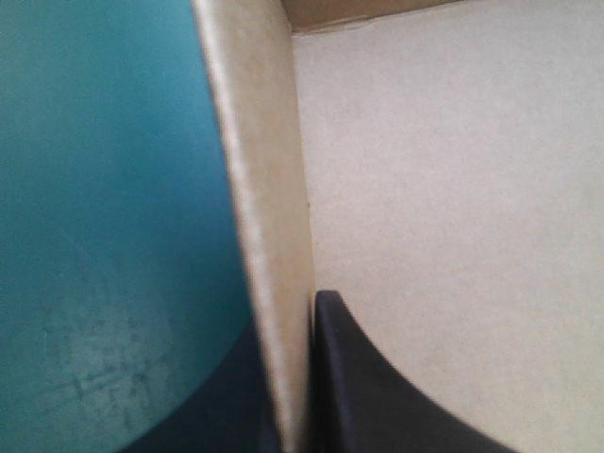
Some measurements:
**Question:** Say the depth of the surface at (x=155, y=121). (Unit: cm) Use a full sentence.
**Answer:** The z-distance from the camera to the surface at (x=155, y=121) is 19.9 cm.

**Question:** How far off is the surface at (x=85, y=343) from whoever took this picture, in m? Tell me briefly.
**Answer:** The depth of the surface at (x=85, y=343) is 0.203 m.

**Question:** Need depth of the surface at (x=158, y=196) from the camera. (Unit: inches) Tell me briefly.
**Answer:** The surface at (x=158, y=196) is at a depth of 7.8 in.

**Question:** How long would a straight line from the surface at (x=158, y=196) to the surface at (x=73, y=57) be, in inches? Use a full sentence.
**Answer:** The direct distance between the surface at (x=158, y=196) and the surface at (x=73, y=57) works out to 2.8 in.

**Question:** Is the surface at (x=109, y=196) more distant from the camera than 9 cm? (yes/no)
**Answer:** Yes

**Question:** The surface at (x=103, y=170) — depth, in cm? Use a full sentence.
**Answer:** Measured from the camera, the surface at (x=103, y=170) is 20.1 cm away.

